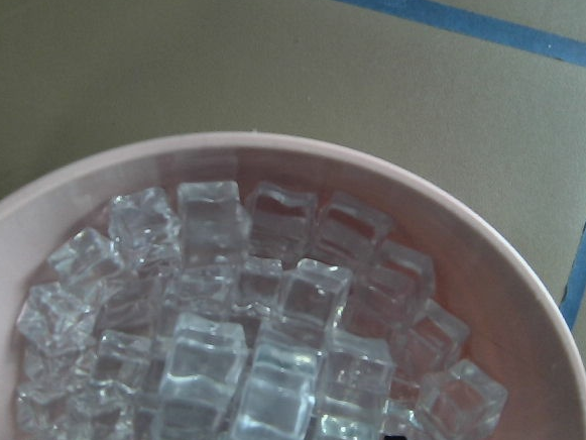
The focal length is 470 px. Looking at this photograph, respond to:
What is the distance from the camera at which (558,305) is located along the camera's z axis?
230 millimetres

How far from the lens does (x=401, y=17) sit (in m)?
0.203

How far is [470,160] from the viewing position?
0.707 feet

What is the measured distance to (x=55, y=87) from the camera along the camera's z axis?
0.199 metres

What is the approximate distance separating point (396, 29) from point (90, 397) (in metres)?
0.194

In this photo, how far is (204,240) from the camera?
161mm

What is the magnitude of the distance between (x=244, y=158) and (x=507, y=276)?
7.9cm

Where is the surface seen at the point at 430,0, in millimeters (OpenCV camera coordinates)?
(60, -97, 203)

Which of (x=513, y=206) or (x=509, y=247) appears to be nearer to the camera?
(x=509, y=247)

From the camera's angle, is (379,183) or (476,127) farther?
(476,127)

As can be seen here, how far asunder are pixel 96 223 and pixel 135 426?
7.5 centimetres

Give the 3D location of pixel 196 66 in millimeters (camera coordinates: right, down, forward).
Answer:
(-42, -67, 201)

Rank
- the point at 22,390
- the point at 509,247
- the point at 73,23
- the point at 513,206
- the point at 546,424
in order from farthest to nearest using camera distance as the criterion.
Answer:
1. the point at 513,206
2. the point at 73,23
3. the point at 22,390
4. the point at 546,424
5. the point at 509,247

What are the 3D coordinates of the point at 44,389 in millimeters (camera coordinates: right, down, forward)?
(-90, 62, 171)

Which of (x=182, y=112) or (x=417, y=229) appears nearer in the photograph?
(x=417, y=229)

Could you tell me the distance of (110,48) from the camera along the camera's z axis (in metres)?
0.198

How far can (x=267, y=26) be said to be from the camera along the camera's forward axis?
0.201m

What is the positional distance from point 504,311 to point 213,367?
0.097 meters

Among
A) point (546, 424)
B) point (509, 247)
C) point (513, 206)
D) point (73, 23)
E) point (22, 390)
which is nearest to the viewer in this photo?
point (509, 247)

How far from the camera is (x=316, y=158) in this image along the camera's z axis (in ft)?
0.387

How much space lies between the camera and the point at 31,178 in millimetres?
205

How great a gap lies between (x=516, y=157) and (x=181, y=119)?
0.155 metres

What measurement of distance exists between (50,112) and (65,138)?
1.2cm
